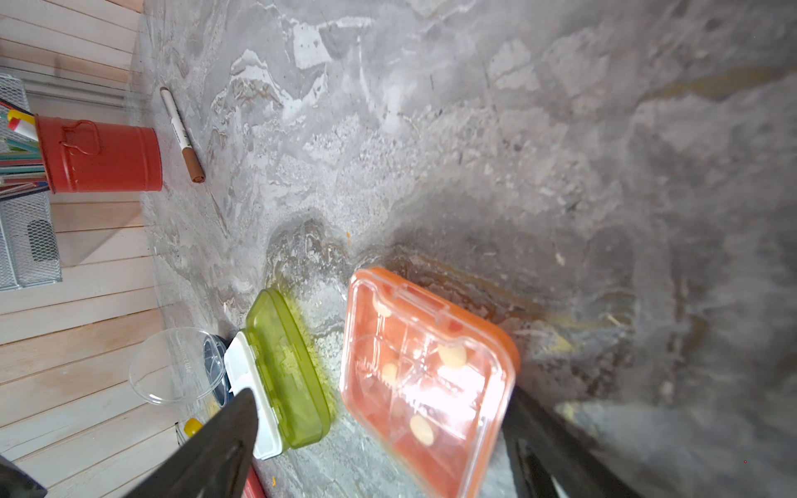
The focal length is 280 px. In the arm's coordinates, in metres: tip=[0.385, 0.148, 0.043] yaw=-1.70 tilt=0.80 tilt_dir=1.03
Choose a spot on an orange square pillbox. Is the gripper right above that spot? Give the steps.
Orange square pillbox: at (426, 374)
Spot straight below the gripper: (408, 385)
Offset right in the picture: about 0.008 m
Offset up in the picture: about 0.008 m
Picture right, in the arm's axes = (cos(yaw), sin(yaw)) = (cos(-1.70), sin(-1.70)) = (-0.129, -0.992)
Picture up, in the arm's axes = (-sin(yaw), cos(yaw)) = (0.992, -0.129)
Move = offset right * picture right + offset up * picture up = 0.008 * (-0.129, -0.992) + 0.008 * (0.992, -0.129) = (0.007, -0.009) m
New position = tip + move = (0.385, 0.148) + (0.007, -0.009) = (0.392, 0.139) m
Length of the move = sqrt(0.007^2 + (-0.009)^2) = 0.011 m
Lined up (within 0.02 m)? 0.011 < 0.02, so yes
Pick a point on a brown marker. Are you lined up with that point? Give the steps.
Brown marker: at (183, 136)
Spot straight below the gripper: (408, 385)
Offset right in the picture: about -0.313 m
Offset up in the picture: about 0.122 m
Picture right, in the arm's axes = (cos(yaw), sin(yaw)) = (cos(-1.70), sin(-1.70)) = (-0.129, -0.992)
Picture up, in the arm's axes = (-sin(yaw), cos(yaw)) = (0.992, -0.129)
Move = offset right * picture right + offset up * picture up = -0.313 * (-0.129, -0.992) + 0.122 * (0.992, -0.129) = (0.161, 0.295) m
New position = tip + move = (0.385, 0.148) + (0.161, 0.295) = (0.546, 0.443) m
Length of the move = sqrt(0.161^2 + 0.295^2) = 0.336 m
Lined up (within 0.02 m)? 0.336 >= 0.02, so no
